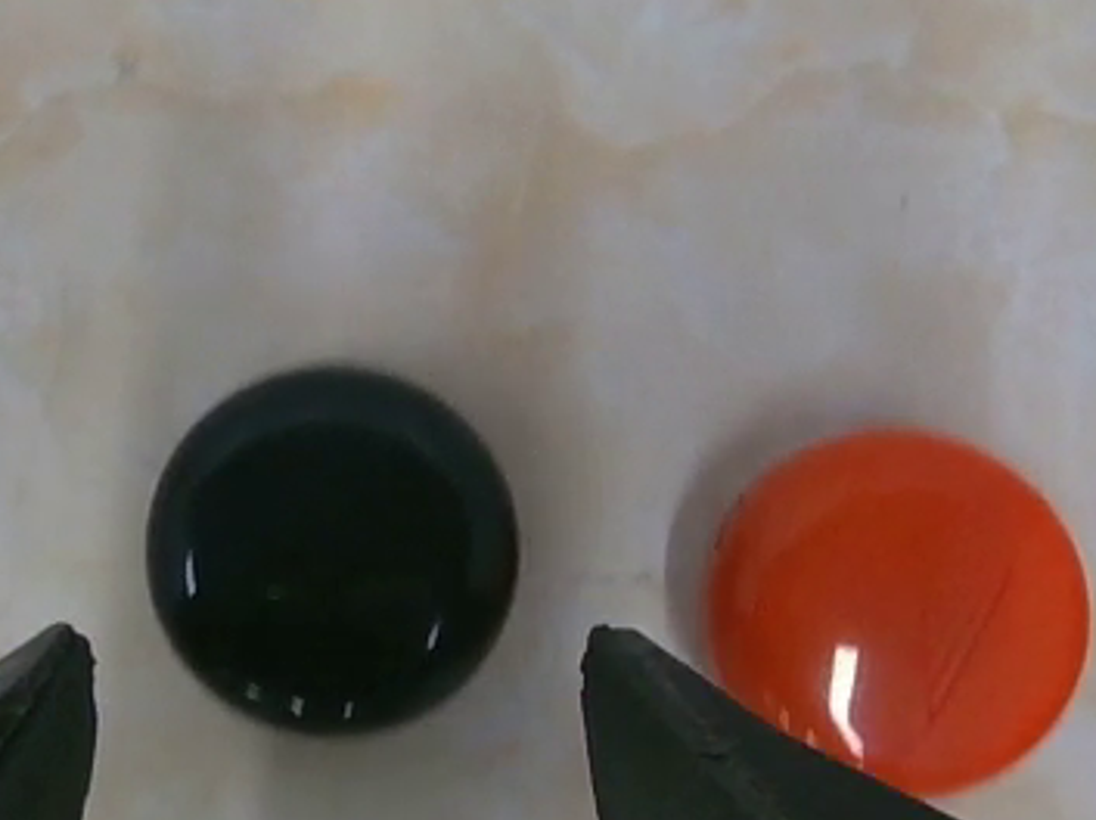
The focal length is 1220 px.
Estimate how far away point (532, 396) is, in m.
0.173
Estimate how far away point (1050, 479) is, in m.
0.173
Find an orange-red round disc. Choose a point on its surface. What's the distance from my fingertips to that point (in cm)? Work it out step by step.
Where the fingertips would meet: pixel (347, 651), depth ≈ 14.9 cm
Orange-red round disc: pixel (898, 591), depth ≈ 15.3 cm
Ahead = object depth - fingertip depth = 15.3 - 14.9 = 0.4 cm
Right of the fingertips ≈ 6.9 cm
Down from the fingertips ≈ -0.7 cm
Straight-line distance = √(ahead² + right² + down²) = √(0.4² + 6.9² + (-0.7)²) = 6.9 cm
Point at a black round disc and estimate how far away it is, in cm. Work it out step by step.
Pixel: (333, 520)
Edges: (147, 549), (516, 549)
Apparent span = 516 - 147 = 369 px
Real span ≈ 4.8 cm
Depth = focal length × real span / apparent span = 1220 × 4.8 / 369 = 15.9 cm
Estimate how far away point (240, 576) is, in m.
0.154
